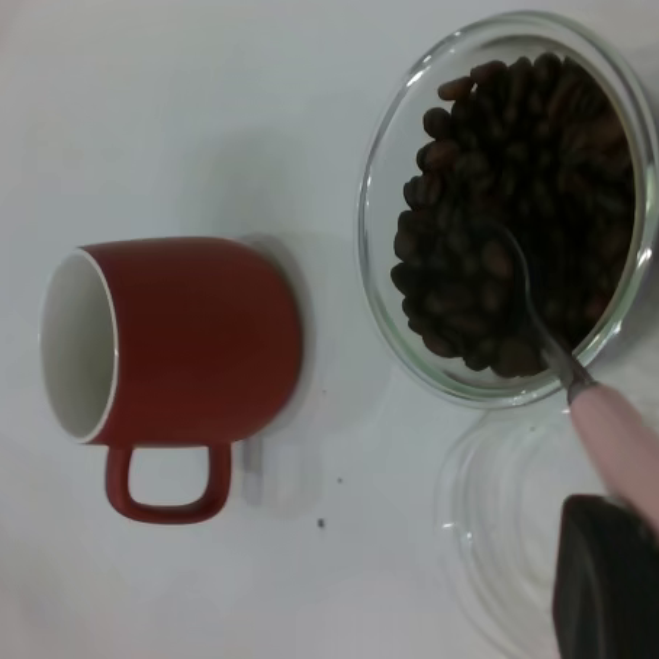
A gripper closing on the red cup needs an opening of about 10.8 centimetres.
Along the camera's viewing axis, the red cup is 34.0 centimetres out.
